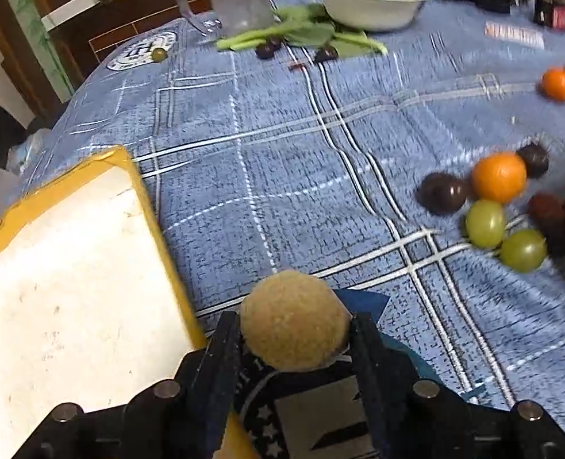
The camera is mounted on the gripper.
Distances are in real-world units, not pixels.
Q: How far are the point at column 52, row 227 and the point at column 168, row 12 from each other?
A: About 99.2 cm.
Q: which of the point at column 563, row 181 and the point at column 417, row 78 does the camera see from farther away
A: The point at column 417, row 78.
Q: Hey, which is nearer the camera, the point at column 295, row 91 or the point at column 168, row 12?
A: The point at column 295, row 91.
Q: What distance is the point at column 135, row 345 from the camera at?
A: About 18.2 cm.
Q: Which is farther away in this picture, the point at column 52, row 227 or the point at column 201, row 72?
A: The point at column 201, row 72.
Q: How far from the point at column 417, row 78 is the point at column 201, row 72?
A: About 25.3 cm.
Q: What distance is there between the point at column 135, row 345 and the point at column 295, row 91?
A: About 24.0 cm.
